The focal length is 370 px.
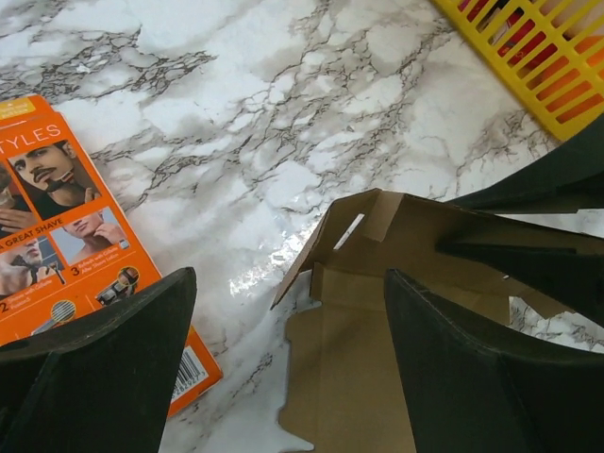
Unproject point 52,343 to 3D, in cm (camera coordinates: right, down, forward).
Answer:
(-5.2, 2.3, 7.5)

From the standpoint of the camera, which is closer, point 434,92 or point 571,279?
point 571,279

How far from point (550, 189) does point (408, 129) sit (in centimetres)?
18.7

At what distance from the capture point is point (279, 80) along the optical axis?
293 mm

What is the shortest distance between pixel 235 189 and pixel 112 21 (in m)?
0.158

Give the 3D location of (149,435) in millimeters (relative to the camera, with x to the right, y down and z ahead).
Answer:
(-45, 60, 107)

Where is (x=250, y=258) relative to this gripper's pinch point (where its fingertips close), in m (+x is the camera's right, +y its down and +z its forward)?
(-0.028, -0.002, 0.086)

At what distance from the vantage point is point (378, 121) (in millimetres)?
308

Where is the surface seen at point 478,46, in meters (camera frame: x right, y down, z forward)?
(0.176, -0.186, 0.368)

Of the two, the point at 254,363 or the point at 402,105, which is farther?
the point at 402,105

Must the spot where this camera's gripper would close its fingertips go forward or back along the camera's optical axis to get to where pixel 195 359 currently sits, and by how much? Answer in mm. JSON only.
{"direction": "forward", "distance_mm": 35}

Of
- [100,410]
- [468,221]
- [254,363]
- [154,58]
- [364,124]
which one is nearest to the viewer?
[100,410]

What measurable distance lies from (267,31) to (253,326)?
240mm

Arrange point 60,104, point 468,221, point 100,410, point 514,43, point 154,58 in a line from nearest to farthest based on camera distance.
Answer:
1. point 100,410
2. point 468,221
3. point 60,104
4. point 154,58
5. point 514,43

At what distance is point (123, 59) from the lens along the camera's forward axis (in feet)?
0.849

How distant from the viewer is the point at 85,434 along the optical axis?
7.7 cm

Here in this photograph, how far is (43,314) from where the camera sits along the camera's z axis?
0.171 m

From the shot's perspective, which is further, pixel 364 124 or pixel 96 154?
pixel 364 124

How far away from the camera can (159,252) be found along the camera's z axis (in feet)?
0.722

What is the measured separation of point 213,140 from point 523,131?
0.297m

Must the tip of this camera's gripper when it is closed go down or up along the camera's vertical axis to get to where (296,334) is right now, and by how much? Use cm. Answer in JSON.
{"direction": "down", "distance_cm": 4.4}

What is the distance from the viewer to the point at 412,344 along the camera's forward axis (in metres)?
0.114

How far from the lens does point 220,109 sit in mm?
267

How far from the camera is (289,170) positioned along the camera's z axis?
26.6cm

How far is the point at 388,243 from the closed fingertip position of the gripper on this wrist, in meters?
0.081

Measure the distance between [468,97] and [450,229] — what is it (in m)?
0.219

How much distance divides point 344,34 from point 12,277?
311 millimetres
